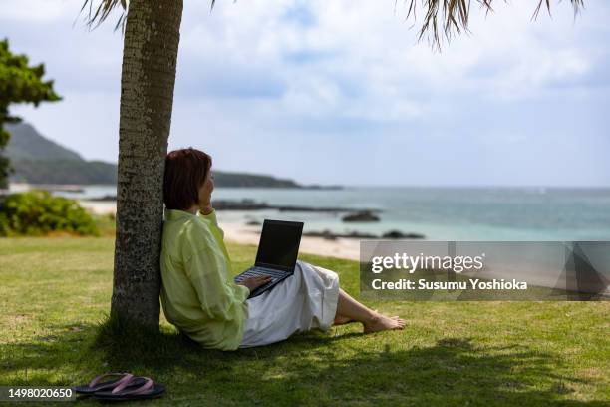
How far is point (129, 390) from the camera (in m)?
3.900
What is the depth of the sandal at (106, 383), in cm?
400.8
